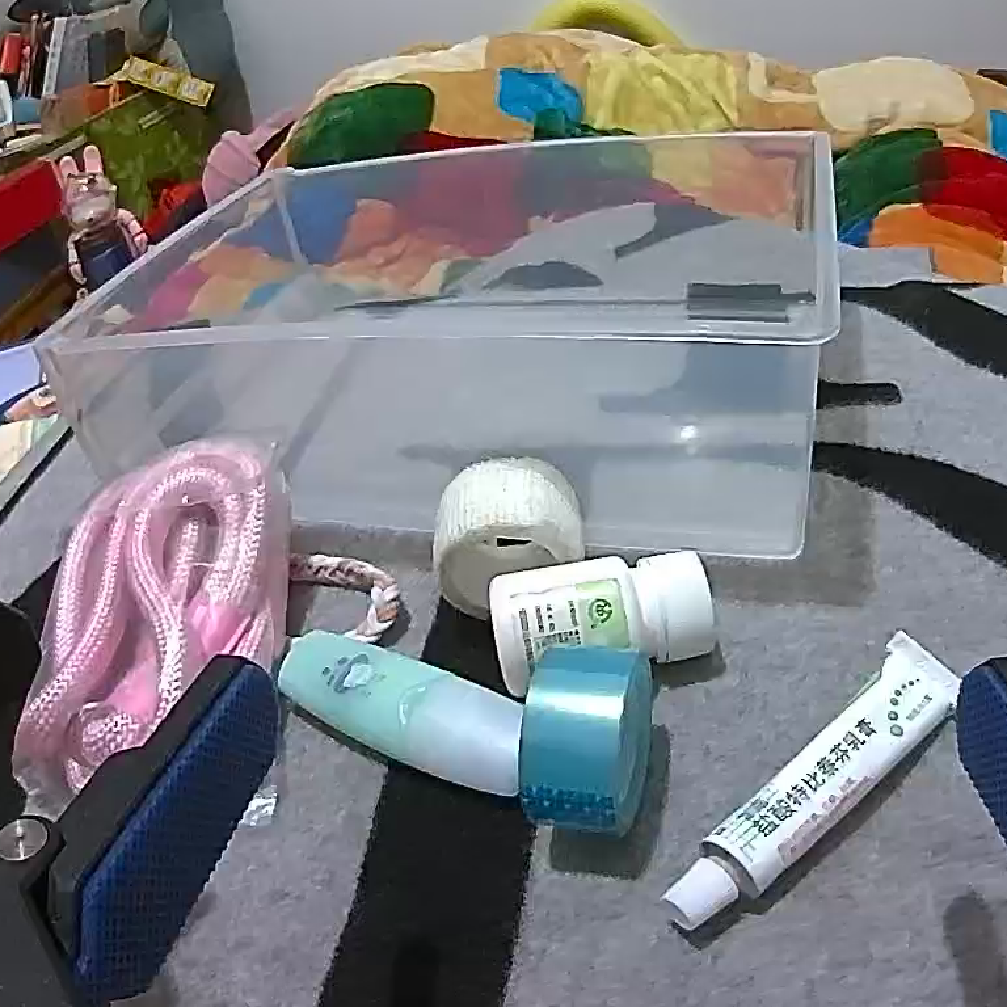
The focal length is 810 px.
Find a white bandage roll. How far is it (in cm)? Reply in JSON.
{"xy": [506, 526], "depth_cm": 18.9}
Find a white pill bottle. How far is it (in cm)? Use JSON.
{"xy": [603, 605], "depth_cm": 17.6}
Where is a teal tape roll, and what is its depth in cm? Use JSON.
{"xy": [585, 736], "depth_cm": 14.0}
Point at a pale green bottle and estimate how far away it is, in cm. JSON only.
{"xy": [397, 703], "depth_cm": 17.5}
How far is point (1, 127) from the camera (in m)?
1.44
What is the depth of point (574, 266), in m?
0.34
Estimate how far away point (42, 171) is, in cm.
101.5
